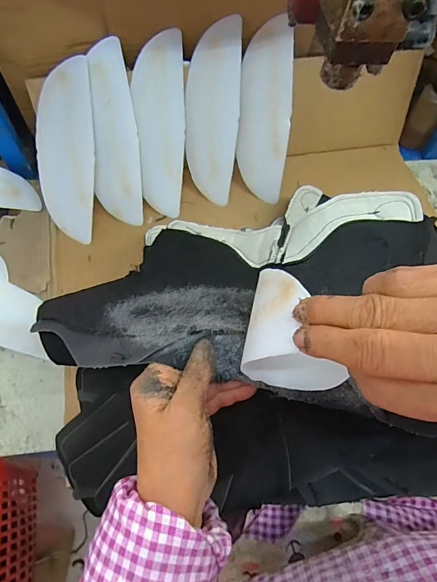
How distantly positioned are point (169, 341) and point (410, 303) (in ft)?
0.561

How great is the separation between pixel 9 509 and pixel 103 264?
1.232 ft

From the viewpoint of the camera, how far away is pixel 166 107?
47.0 cm

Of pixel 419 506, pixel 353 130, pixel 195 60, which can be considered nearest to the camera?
pixel 419 506

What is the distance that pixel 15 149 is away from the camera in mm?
486

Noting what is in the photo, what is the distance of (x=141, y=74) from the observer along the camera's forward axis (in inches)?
17.94

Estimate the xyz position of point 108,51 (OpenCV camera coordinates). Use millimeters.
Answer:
(-133, -291, 445)

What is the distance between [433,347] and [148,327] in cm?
20.0

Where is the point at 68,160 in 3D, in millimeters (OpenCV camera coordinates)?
(-189, -165, 464)

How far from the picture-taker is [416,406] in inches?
6.27

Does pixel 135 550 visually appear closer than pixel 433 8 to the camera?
No

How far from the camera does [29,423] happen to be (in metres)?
0.396

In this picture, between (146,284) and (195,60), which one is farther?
(195,60)

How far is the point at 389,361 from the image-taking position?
152mm

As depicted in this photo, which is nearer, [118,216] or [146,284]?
[146,284]

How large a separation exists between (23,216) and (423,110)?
590mm

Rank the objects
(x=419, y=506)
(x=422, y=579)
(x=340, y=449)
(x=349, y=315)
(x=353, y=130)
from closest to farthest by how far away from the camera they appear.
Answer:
(x=349, y=315), (x=422, y=579), (x=340, y=449), (x=419, y=506), (x=353, y=130)

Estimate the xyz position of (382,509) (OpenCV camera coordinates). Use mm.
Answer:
(155, 207, 349)

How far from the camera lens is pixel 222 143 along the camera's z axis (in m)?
0.495

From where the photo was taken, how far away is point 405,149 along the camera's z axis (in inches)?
23.66

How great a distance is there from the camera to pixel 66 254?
47.5cm

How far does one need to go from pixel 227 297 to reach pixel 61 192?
294 mm

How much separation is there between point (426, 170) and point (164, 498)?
1.974 ft
